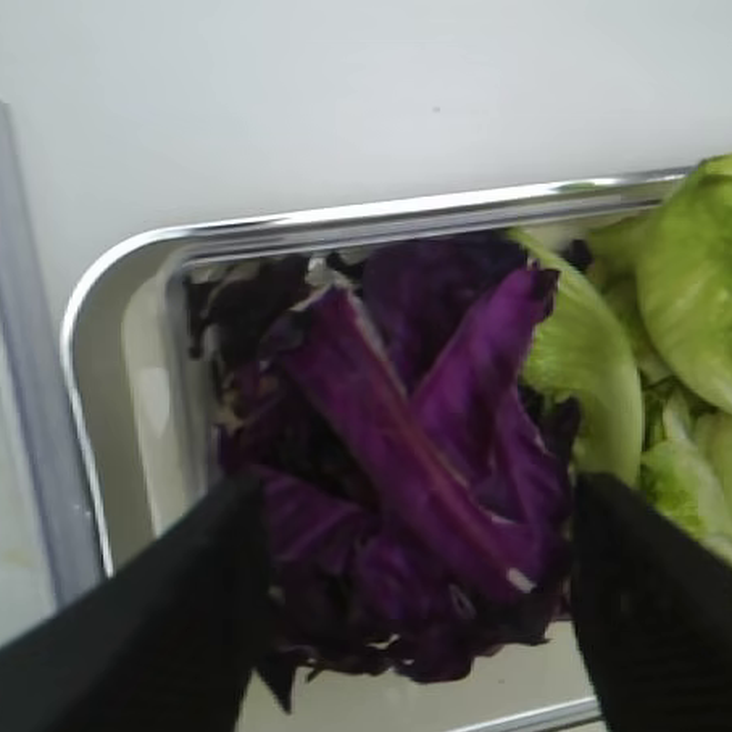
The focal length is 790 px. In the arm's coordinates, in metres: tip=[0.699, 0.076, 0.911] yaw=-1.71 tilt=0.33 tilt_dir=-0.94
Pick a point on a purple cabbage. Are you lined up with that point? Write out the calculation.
Purple cabbage: at (415, 403)
Spot straight below the gripper: (345, 421)
Offset right in the picture ≈ 0.019 m
Offset up in the picture ≈ 0.003 m
Picture right, in the arm's axes = (cos(yaw), sin(yaw)) = (cos(-1.71), sin(-1.71)) = (-0.139, -0.990)
Picture up, in the arm's axes = (-sin(yaw), cos(yaw)) = (0.990, -0.139)
Move = offset right * picture right + offset up * picture up = 0.019 * (-0.139, -0.990) + 0.003 * (0.990, -0.139) = (0.000, -0.019) m
Target = tip + move = (0.699, 0.076) + (0.000, -0.019) = (0.699, 0.057) m
Length of the move = sqrt(0.000^2 + (-0.019)^2) = 0.019 m
Lined up (within 0.02 m)? 0.019 < 0.02, so yes
